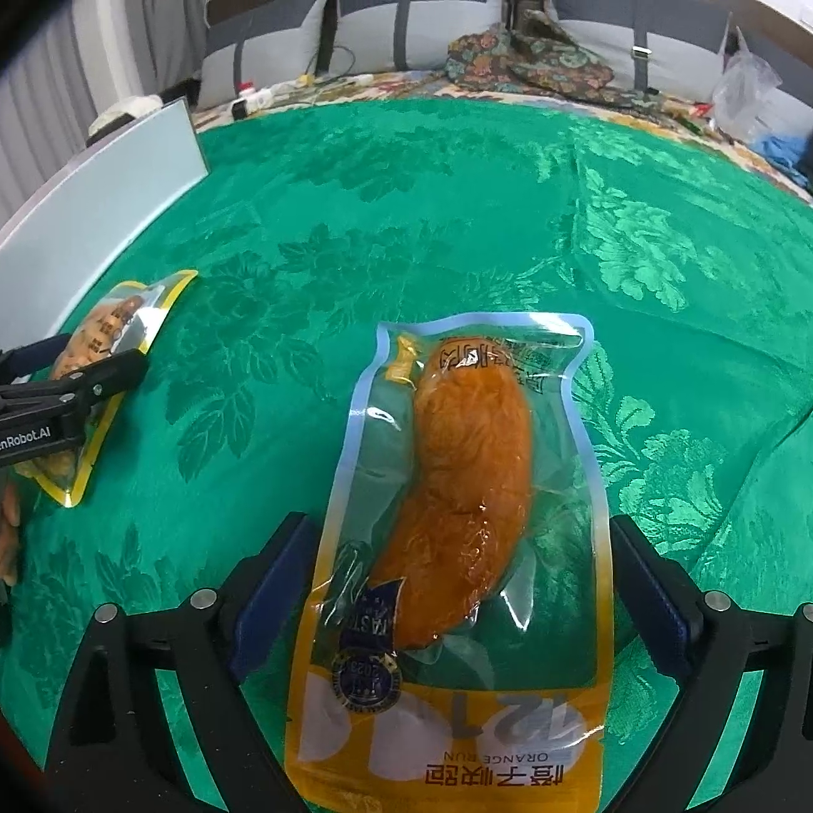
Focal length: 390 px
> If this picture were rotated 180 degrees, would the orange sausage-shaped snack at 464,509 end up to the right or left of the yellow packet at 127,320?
left
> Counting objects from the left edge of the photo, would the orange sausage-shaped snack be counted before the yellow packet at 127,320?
no
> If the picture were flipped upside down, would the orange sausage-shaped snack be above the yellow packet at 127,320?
yes
